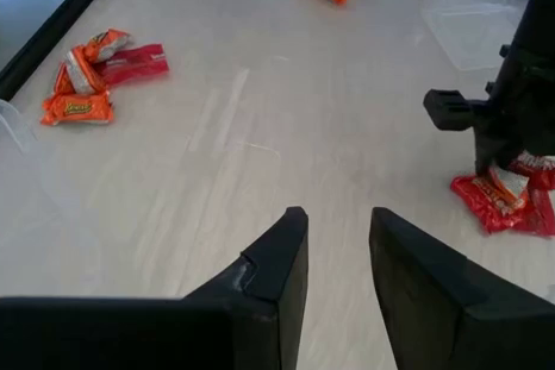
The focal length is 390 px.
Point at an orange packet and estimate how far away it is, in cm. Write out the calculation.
Position in the image: (87, 108)
Opposite edges: (45, 110), (110, 107)
Size in pixels = sqrt((110 - 45)^2 + (110 - 107)^2) = 65 px
Physical size ≈ 7.4 cm
Depth = focal length * physical size / size in pixels = 390 * 7.4 / 65 = 44.4 cm
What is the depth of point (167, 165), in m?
0.436
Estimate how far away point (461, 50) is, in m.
0.603
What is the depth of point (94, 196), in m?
0.406
